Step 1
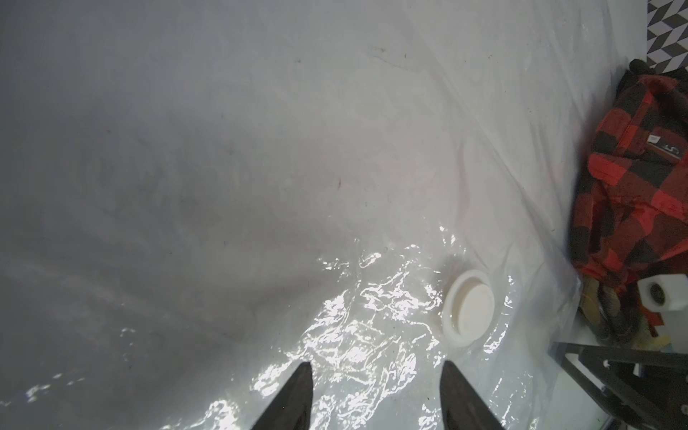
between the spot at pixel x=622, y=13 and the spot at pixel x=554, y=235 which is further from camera the spot at pixel x=622, y=13
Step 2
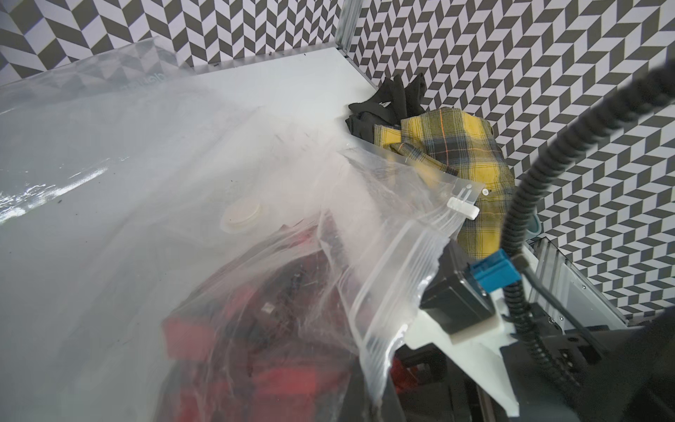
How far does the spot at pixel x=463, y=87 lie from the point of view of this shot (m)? 0.529 m
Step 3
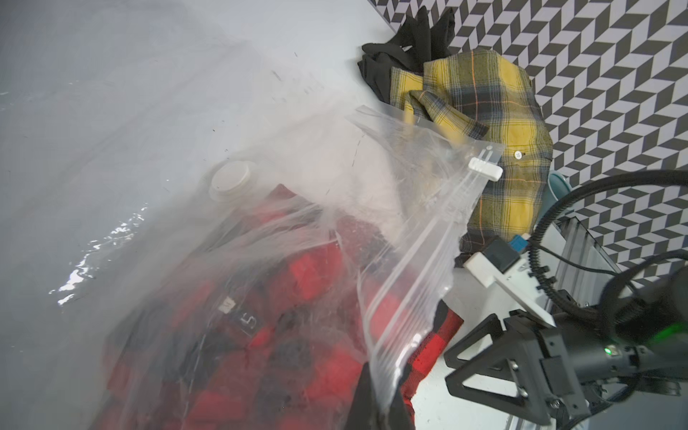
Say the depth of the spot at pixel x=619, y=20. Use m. 0.364 m
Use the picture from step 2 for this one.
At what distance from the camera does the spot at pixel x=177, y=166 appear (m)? 0.320 m
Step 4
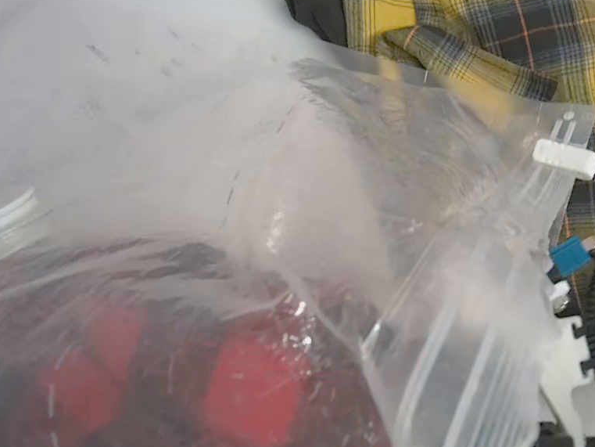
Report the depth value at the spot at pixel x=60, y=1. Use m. 0.415 m
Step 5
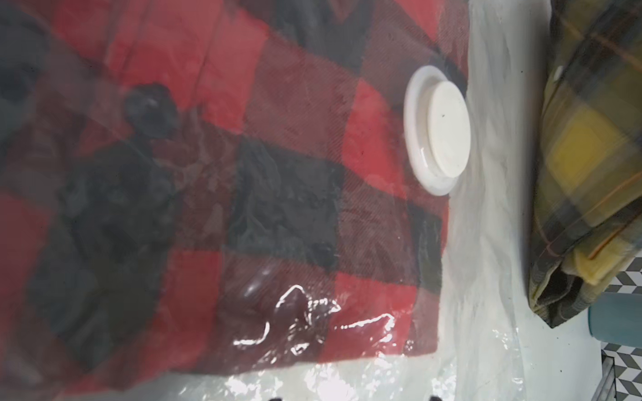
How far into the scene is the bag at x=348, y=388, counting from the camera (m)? 0.150 m
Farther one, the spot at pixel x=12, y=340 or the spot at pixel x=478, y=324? the spot at pixel x=478, y=324
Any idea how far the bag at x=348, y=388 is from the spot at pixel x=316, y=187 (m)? 0.098 m
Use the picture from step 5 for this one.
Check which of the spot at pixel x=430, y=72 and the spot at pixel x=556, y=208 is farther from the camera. the spot at pixel x=556, y=208
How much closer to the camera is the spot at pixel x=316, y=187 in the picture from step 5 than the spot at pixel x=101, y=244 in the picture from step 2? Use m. 0.127 m
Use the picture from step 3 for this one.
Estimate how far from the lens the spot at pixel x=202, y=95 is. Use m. 0.294 m
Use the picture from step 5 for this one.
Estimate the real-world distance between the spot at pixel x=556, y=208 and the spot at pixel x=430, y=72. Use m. 0.221 m
